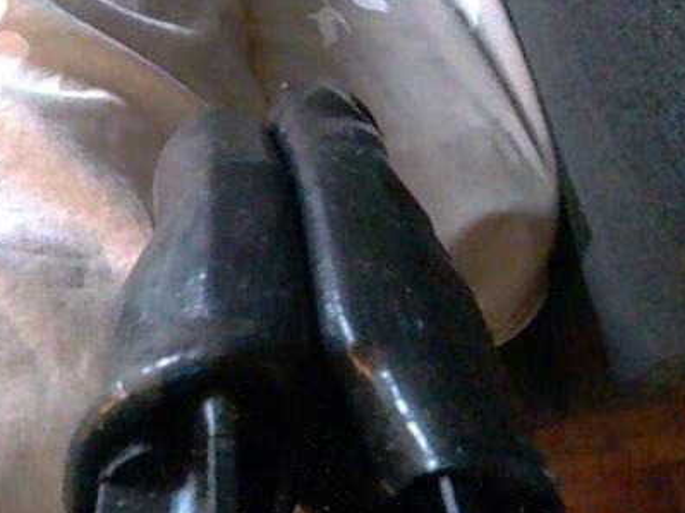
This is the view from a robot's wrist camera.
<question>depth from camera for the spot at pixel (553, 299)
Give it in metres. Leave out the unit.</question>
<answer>0.386</answer>
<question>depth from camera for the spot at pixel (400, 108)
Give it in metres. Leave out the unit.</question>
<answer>0.338</answer>
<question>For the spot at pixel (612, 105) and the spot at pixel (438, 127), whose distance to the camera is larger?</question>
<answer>spot at pixel (438, 127)</answer>
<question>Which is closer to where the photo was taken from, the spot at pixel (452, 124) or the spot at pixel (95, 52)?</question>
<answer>spot at pixel (95, 52)</answer>
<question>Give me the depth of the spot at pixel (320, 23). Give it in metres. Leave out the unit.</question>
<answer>0.361</answer>
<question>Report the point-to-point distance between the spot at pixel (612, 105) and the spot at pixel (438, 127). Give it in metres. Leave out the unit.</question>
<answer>0.092</answer>
